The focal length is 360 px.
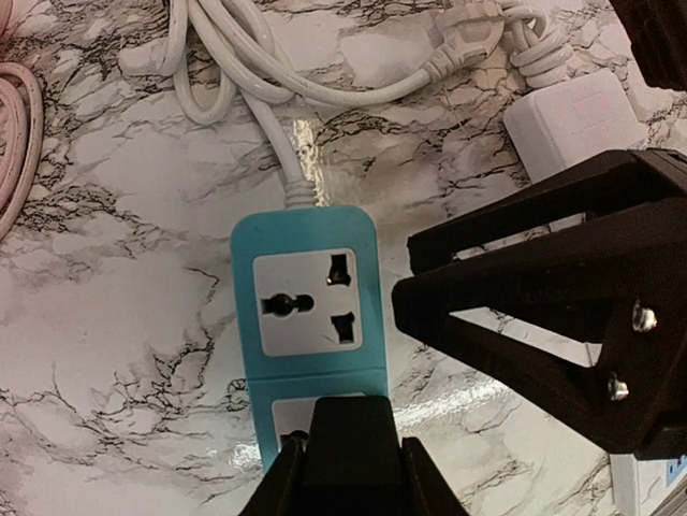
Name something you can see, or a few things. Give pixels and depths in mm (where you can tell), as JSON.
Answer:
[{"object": "black plug", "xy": [350, 457], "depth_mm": 79}, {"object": "white adapter", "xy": [574, 113], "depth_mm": 140}, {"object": "coiled white cord", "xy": [312, 89]}]

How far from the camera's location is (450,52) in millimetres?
146

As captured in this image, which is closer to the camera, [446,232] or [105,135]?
[446,232]

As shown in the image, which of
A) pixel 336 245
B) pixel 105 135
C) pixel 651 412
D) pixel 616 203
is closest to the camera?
pixel 651 412

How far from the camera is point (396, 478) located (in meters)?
0.070

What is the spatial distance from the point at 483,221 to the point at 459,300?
1.26 inches

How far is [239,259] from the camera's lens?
0.379ft

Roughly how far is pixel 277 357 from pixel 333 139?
0.097m

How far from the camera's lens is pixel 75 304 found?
13.8cm

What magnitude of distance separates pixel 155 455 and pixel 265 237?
126 millimetres

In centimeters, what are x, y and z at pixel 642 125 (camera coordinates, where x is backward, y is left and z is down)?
(-18.6, -20.7, -9.9)

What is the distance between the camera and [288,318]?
11.7 centimetres

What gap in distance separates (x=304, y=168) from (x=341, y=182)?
18mm

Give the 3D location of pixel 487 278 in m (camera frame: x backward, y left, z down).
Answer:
(-0.076, -0.030, 0.003)

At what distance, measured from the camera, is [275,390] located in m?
0.117

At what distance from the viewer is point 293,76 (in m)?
0.134

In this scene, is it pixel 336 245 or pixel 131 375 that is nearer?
pixel 336 245

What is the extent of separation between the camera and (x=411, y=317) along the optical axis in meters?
0.096
